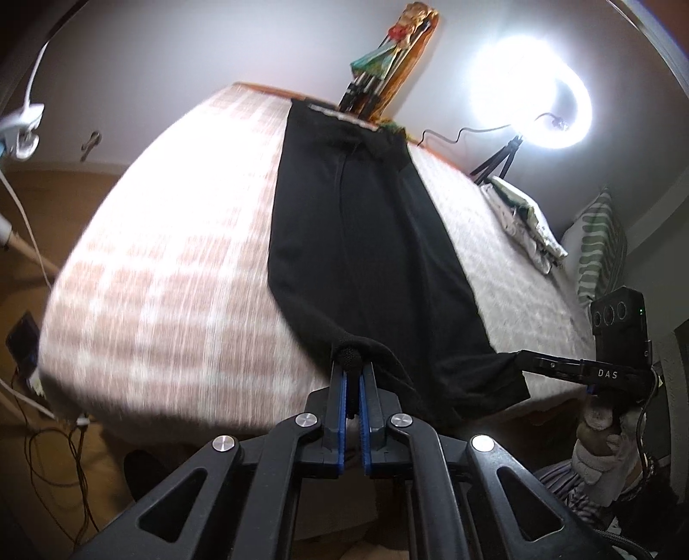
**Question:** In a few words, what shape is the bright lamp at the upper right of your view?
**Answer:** A round ring

**Question:** What's the range from the camera to the spot at pixel (504, 240) (cm)? Round it. Don't use digits.
**Answer:** forty-eight centimetres

**Question:** Estimate how far from the lens the spot at pixel (456, 421) is. I need it in cm. Round it. Don't use digits.
**Answer:** twenty centimetres

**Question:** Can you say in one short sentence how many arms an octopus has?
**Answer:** An octopus has eight arms.

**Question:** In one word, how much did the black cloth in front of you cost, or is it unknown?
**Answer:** Unknown

**Question:** which is nearer, the bed cover located at (172, 267) or the black garment located at (362, 241)
**Answer:** the bed cover

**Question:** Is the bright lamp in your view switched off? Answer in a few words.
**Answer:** No, it is on.

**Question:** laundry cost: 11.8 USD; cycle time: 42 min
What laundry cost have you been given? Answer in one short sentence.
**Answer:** The laundry cost is 11.8 USD.

**Question:** Quick sanity check: the spot at pixel (445, 386) more than 40 centimetres out from the camera? Return a boolean.
**Answer:** false

